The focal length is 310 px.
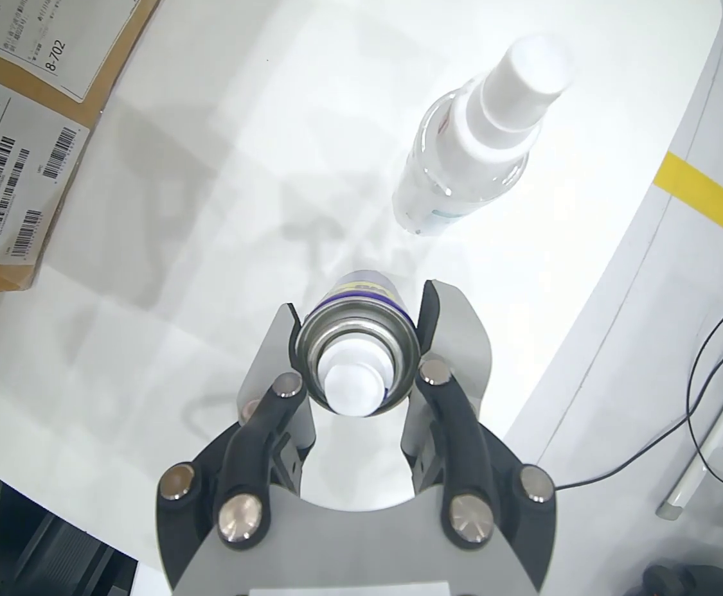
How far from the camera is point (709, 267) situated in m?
0.769

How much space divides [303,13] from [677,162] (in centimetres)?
107.0

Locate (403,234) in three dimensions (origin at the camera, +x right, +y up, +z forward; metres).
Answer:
(0.027, 0.039, 0.198)

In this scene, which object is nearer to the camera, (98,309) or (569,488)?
(98,309)

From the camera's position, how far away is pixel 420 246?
19.9 cm

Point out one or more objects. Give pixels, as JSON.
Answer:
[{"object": "spray can", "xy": [357, 354]}, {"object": "bottle", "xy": [463, 159]}]

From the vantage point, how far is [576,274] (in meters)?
0.203

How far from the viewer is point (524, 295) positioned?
20.5cm

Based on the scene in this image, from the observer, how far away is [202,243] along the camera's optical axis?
0.203 m

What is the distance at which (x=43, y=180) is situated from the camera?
0.596 feet

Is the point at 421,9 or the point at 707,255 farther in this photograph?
the point at 707,255

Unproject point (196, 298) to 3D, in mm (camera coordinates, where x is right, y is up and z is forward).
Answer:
(-109, -2, 209)

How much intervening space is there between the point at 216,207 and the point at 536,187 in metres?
0.208

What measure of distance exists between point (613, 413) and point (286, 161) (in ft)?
3.371

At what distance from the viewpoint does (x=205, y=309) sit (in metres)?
0.210

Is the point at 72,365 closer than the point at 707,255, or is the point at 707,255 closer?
the point at 72,365

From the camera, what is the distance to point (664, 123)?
18.5 centimetres

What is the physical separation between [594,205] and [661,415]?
1.005 metres
